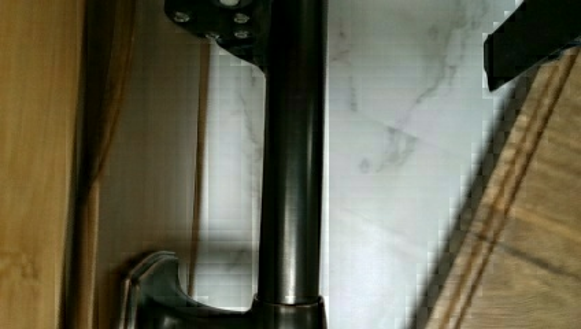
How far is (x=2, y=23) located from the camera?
0.314 feet

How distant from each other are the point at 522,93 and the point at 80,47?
201 millimetres

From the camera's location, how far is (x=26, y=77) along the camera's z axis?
0.10 m

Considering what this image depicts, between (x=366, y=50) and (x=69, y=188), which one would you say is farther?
(x=366, y=50)

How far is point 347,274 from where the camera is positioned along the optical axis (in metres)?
0.22

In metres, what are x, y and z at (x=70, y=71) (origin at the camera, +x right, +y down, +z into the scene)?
(-0.051, -0.020, 0.096)

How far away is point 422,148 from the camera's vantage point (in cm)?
22.4

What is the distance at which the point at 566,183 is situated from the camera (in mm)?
208

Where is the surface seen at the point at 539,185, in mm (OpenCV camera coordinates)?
(119, 13, 208)

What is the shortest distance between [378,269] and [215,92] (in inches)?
4.95

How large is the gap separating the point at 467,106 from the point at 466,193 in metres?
0.05

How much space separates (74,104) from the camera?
0.315 feet

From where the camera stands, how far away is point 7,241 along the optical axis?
0.10 m

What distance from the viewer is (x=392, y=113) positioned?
22.6 cm

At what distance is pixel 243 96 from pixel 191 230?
7.4 centimetres

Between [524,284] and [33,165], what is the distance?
0.690 ft

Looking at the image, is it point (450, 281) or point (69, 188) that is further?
point (450, 281)

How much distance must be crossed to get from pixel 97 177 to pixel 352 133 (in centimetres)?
14.5

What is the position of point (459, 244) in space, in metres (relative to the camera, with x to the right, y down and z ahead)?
(0.080, 0.042, 0.210)

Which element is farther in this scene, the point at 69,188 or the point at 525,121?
the point at 525,121

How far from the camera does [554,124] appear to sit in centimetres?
21.0
